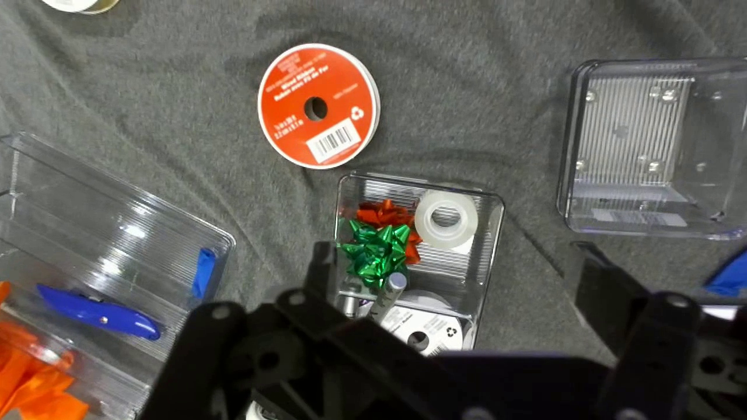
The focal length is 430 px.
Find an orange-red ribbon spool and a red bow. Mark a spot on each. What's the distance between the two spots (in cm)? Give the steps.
Orange-red ribbon spool: at (327, 96), depth ≈ 34.8 cm
Red bow: at (382, 212), depth ≈ 37.6 cm
Gap across the image ≈ 10.5 cm
Depth gap = 37.6 − 34.8 = 2.8 cm
Straight-line distance = √(gap across the image² + depth gap²) = √(10.5² + 2.8²) = 10.9 cm
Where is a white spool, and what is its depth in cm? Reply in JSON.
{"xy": [440, 332], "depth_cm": 38.0}
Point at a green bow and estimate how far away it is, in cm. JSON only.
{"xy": [376, 251], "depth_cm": 35.8}
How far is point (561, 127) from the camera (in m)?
0.342
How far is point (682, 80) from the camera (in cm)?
30.2
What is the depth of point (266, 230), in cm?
42.5
